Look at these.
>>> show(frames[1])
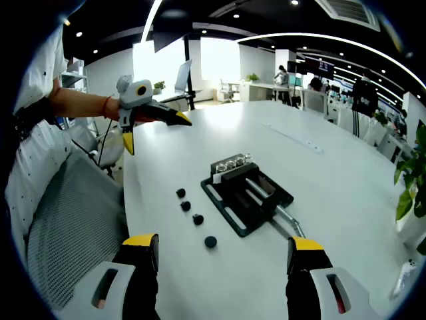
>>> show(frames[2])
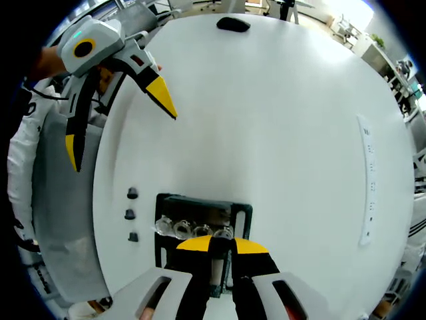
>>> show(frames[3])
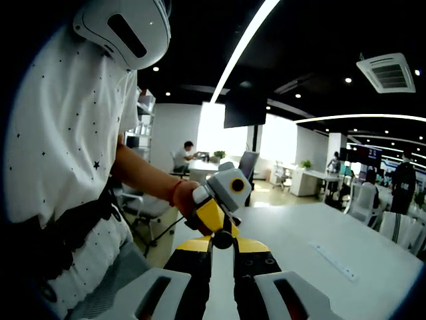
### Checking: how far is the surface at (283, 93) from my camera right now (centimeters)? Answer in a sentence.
From where the picture was taken, the surface at (283, 93) is about 354.4 cm away.

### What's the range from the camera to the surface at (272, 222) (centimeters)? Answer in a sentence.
From the viewpoint of this photo, the surface at (272, 222) is 68.6 cm away.

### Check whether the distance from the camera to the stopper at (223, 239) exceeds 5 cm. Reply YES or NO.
YES.

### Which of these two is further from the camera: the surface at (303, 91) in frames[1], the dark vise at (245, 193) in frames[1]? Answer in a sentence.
Between the surface at (303, 91) in frames[1] and the dark vise at (245, 193) in frames[1], the object deeper in the scene is the surface at (303, 91) in frames[1].

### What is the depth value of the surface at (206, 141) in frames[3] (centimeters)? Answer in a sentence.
Looking through the camera, the surface at (206, 141) in frames[3] is about 437.3 cm away.

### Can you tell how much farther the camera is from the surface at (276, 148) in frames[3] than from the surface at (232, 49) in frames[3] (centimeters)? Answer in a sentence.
The depth of the surface at (276, 148) in frames[3] minus the depth of the surface at (232, 49) in frames[3] comes out to 293.2 cm.

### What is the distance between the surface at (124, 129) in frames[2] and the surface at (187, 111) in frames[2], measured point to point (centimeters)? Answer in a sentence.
Between the surface at (124, 129) in frames[2] and the surface at (187, 111) in frames[2], the distance is 12.9 cm.

